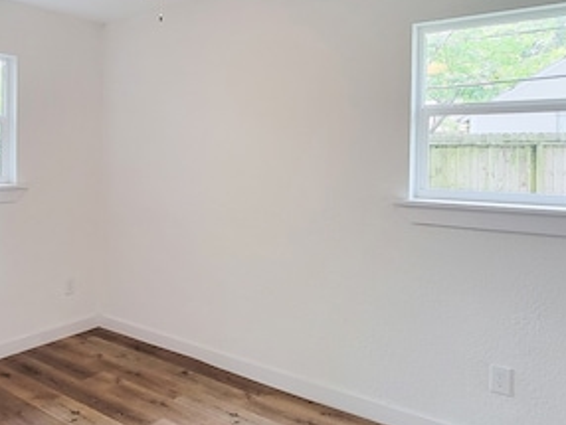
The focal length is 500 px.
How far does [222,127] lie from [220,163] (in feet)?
0.75

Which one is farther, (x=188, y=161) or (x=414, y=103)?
(x=188, y=161)

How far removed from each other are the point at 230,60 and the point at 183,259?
1.37 m

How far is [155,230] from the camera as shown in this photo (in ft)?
11.4

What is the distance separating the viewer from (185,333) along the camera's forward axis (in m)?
3.42

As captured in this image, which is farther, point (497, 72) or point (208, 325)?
point (208, 325)

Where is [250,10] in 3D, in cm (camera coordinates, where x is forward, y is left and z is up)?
(292, 22, 122)

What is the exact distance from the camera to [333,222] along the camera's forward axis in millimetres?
2855

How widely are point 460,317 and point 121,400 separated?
5.81 ft

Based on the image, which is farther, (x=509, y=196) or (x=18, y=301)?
(x=18, y=301)

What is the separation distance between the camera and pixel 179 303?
11.3 ft

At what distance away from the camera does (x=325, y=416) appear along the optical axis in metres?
2.85

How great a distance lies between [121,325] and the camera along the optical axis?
369 centimetres

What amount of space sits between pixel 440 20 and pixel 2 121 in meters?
2.66

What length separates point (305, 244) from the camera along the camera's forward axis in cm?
294

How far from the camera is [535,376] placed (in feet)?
8.31

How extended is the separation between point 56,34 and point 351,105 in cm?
212

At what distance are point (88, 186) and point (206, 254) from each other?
1134 millimetres

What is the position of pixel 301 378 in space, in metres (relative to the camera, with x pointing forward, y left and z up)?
(3.03, -0.05, -0.92)

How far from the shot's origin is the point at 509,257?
2.52 m

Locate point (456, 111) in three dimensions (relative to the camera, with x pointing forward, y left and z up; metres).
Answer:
(2.61, -0.78, 0.51)
